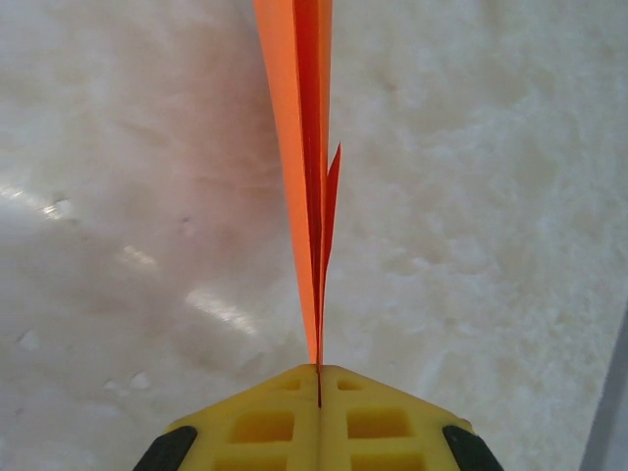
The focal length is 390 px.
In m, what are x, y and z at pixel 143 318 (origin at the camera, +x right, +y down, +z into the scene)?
(-0.078, 0.036, 0.175)

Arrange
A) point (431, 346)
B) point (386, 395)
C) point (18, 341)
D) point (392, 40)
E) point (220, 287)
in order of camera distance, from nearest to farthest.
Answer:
point (386, 395) → point (18, 341) → point (220, 287) → point (392, 40) → point (431, 346)

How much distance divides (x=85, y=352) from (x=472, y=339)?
25.4 cm

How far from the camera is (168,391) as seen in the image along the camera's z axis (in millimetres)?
181

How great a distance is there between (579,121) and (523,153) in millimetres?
98

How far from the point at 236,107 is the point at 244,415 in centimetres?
16.2

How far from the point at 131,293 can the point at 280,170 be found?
0.312 feet

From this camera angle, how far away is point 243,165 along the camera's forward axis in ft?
0.648

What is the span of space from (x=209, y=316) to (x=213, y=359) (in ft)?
0.072

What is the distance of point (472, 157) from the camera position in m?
0.287

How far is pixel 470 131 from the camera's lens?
0.934ft

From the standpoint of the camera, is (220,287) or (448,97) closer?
(220,287)

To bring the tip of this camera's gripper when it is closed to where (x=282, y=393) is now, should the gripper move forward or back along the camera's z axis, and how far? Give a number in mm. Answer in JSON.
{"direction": "back", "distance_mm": 18}

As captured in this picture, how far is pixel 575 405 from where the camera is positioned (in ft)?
1.223

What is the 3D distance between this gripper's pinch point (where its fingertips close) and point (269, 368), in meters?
0.122

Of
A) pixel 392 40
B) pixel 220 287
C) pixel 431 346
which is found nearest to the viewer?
pixel 220 287

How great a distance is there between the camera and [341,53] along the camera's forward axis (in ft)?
0.740

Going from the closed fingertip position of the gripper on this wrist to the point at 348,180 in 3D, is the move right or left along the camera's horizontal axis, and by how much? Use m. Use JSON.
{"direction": "right", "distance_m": 0.020}

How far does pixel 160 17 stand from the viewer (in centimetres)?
17.6

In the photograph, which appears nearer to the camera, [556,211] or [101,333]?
[101,333]

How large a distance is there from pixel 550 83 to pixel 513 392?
0.883 ft

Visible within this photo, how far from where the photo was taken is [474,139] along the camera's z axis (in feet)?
0.943

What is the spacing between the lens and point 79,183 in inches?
6.37

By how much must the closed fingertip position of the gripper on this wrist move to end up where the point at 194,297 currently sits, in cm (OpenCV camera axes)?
(-5.8, -0.7, 9.4)

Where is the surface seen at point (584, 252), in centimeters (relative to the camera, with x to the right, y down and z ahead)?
(26.4, 1.3, 37.3)

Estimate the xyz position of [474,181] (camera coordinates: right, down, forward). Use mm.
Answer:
(120, -44, 288)

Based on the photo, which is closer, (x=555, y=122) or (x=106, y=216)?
(x=106, y=216)
